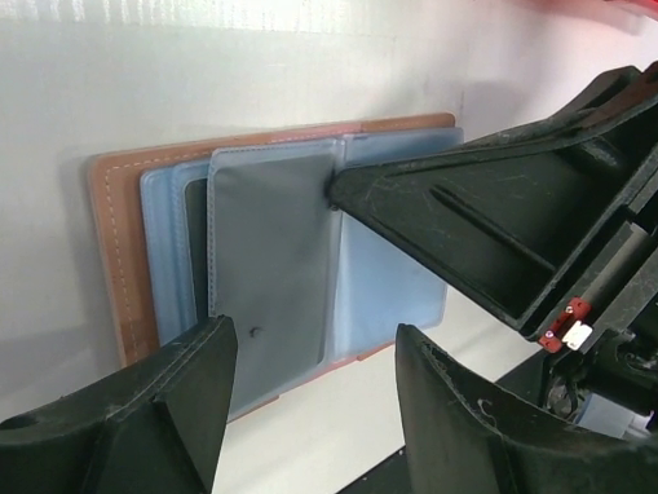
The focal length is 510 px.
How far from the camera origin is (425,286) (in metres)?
0.250

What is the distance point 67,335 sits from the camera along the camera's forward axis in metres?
0.142

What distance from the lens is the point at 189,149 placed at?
0.493ft

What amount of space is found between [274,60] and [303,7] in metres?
0.019

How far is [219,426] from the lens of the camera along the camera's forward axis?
126 mm

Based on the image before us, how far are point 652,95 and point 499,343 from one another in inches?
8.40

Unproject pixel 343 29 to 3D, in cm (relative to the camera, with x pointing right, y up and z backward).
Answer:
(0.4, 7.4, -17.6)

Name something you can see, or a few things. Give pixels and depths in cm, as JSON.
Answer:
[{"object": "open card holder", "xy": [116, 263], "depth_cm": 14.5}, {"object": "sleeve", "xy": [272, 263], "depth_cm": 17.9}]

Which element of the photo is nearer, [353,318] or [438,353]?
[438,353]

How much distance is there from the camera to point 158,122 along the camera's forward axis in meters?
0.142

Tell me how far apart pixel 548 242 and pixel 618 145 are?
0.037 meters

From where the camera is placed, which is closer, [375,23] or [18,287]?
[18,287]

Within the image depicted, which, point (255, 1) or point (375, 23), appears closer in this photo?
point (255, 1)

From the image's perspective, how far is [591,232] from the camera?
166mm

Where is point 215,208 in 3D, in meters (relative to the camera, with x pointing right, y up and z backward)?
(-0.036, 0.012, -0.158)

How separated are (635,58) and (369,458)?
1.023 ft

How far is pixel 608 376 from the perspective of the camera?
0.442m

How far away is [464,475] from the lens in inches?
2.63
